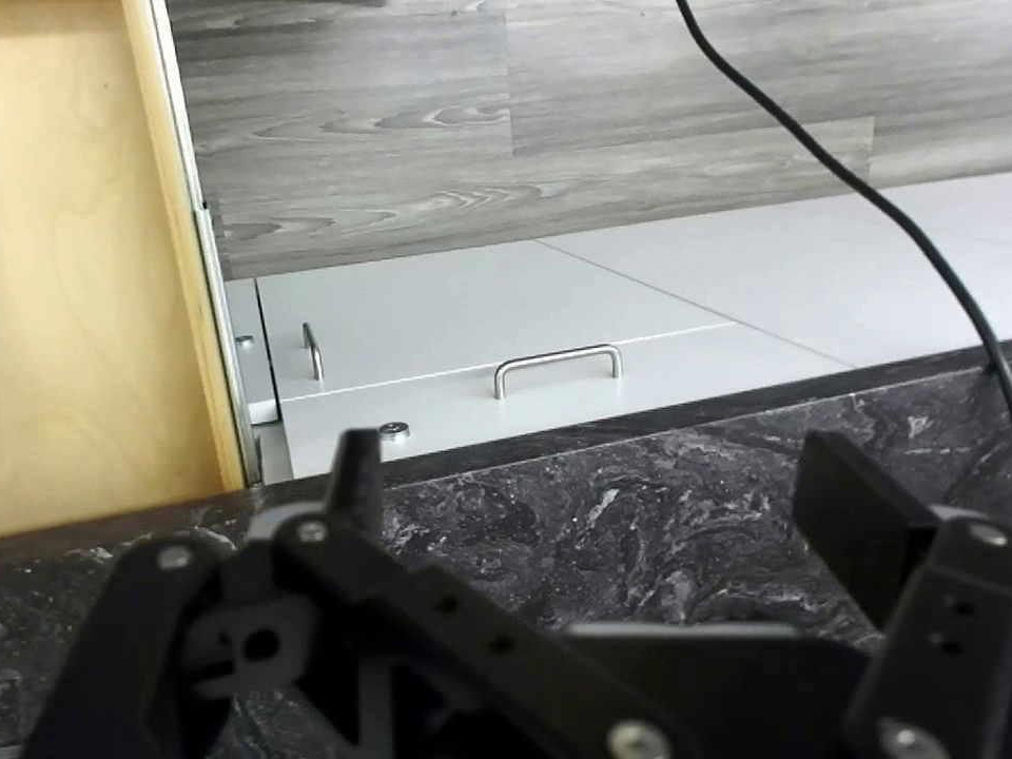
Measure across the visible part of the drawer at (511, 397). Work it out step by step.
Actual size ≈ 44.0 cm
Edge pixels: (288, 440), (790, 345)
Size in the image = √((790 - 288)² + (440 - 345)²) = 511 px
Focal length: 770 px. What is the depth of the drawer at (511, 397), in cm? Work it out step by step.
Distance from the camera = focal length × actual size / size in the image = 770 × 44.0 / 511 = 66.3 cm
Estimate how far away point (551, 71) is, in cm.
131.1
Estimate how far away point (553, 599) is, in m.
0.544
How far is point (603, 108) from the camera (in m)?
1.353
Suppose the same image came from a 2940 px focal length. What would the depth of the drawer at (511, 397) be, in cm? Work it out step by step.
Distance from the camera = focal length × actual size / size in the image = 2940 × 44.0 / 511 = 253.2 cm
